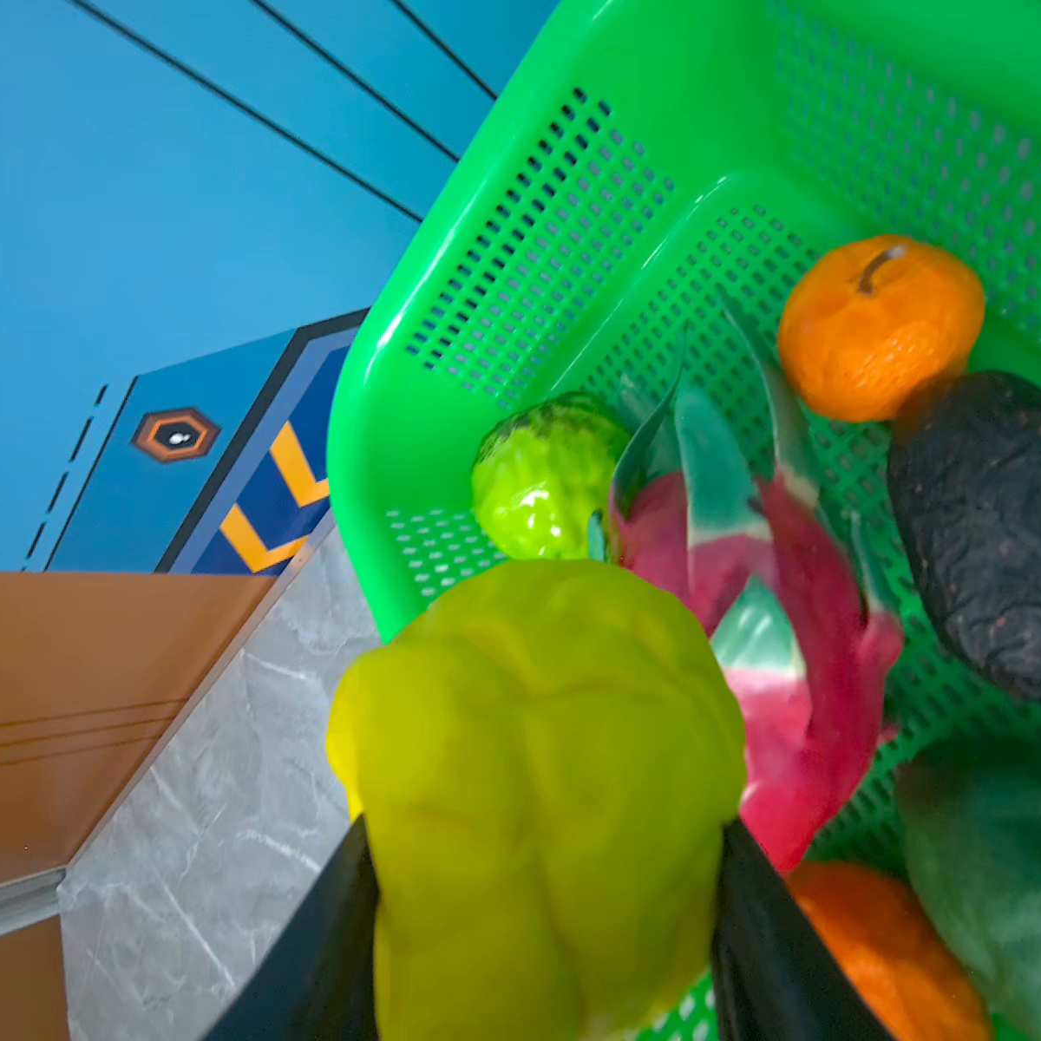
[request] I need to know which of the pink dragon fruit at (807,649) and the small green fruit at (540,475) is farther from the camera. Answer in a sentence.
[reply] Measured from the camera, the farther of the pink dragon fruit at (807,649) and the small green fruit at (540,475) is the small green fruit.
